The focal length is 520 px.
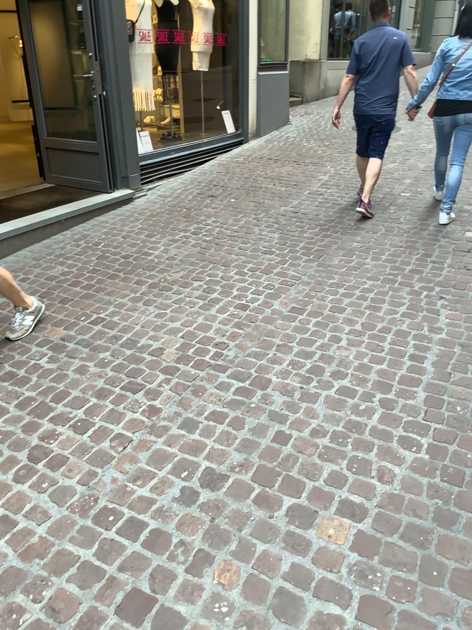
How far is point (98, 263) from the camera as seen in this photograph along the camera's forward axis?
3934 mm

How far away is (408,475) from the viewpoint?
6.57 ft

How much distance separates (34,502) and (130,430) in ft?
1.59

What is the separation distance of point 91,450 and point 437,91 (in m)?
3.69

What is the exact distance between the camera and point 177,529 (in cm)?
184

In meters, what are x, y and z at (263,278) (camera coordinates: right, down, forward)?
(0.19, -0.21, 3.61)

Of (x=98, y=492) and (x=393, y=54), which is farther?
(x=393, y=54)

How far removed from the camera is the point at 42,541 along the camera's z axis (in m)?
1.83

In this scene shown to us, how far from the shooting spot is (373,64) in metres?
4.28

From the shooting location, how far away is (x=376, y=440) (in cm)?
218

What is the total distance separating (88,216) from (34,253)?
90 centimetres

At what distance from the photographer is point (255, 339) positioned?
2.93 metres

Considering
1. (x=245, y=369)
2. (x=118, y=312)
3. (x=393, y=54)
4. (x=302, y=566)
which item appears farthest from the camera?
(x=393, y=54)

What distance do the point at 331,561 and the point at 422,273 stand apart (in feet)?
7.71

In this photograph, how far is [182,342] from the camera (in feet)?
9.65

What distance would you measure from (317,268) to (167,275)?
3.51ft

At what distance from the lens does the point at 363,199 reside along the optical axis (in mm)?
4684

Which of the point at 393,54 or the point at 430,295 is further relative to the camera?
the point at 393,54

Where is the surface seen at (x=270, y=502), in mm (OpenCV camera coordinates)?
(130, 714, 1924)

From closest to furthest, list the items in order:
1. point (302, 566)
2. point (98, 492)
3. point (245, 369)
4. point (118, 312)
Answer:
point (302, 566) → point (98, 492) → point (245, 369) → point (118, 312)

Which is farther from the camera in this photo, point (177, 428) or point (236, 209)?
point (236, 209)

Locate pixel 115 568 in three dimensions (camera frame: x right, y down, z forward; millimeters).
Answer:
(-392, 854, 1714)

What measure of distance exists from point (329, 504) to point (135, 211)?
3716 millimetres
